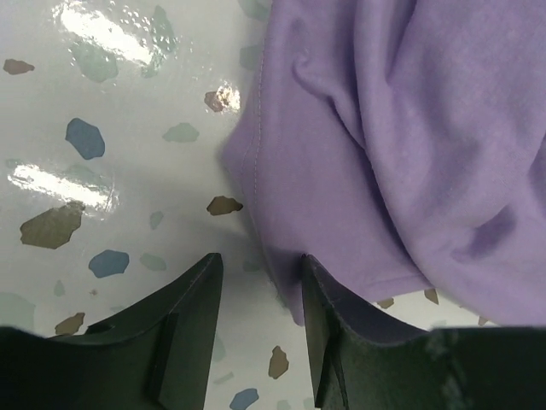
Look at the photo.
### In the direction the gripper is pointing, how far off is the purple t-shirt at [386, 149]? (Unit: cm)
3.2 cm

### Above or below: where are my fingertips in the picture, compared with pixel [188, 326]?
above

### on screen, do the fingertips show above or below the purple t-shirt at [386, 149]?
below

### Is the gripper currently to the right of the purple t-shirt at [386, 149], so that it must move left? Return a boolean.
false

